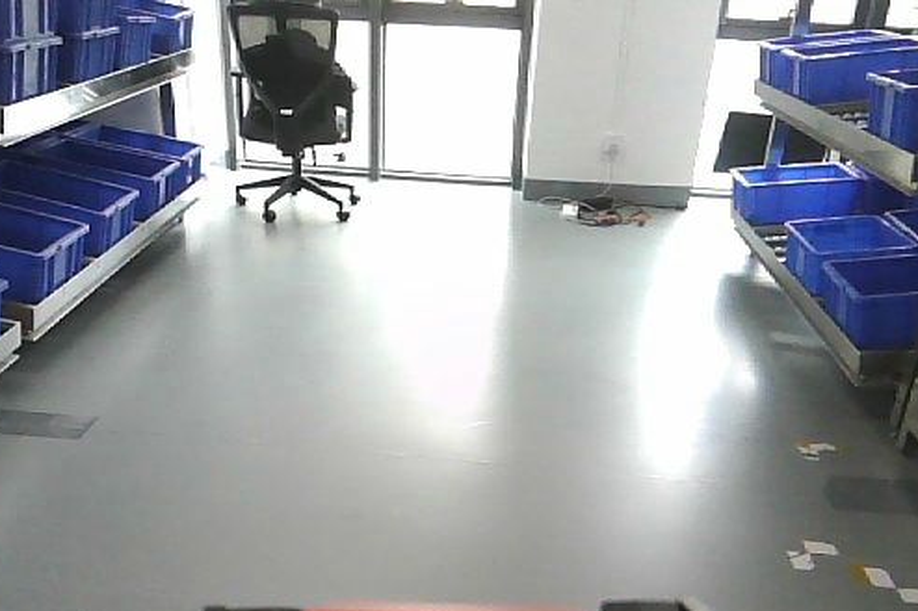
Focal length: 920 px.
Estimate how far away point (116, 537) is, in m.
1.964
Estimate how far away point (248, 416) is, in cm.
249.7
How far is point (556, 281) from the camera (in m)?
3.713
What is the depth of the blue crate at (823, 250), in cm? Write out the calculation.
Physical size ≈ 36.6 cm
Endpoints: (790, 266), (885, 221)
Apparent size = √((885 - 790)² + (266 - 221)²) = 105 px
Depth = focal length · physical size / apparent size = 920 · 36.6 / 105 = 320.7 cm
